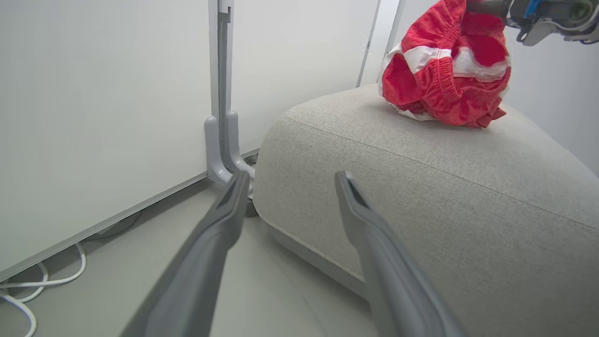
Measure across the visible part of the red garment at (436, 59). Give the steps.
Physical span ≈ 17.5 cm
Edges: (388, 53), (510, 69)
Span in the image = √((510 − 388)² + (69 − 53)²) = 123 px
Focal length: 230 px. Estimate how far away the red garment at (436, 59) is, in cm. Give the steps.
Distance = focal length × physical span / span in the image = 230 × 17.5 / 123 = 32.7 cm
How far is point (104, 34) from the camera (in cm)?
35.1
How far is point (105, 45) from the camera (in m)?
0.358
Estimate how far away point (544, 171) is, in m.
0.279
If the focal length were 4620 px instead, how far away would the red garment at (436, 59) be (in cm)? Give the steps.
Distance = focal length × physical span / span in the image = 4620 × 17.5 / 123 = 657.3 cm
